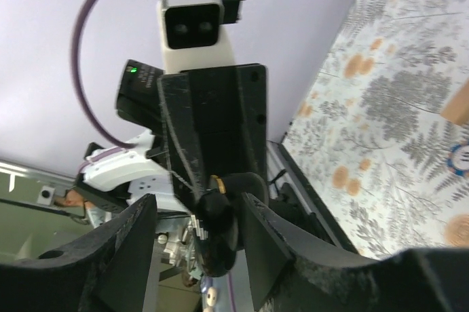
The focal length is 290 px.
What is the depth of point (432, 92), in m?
0.374
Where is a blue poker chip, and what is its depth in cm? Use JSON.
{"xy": [465, 162], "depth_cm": 31.0}
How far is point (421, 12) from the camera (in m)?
0.431
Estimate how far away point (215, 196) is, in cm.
15.2
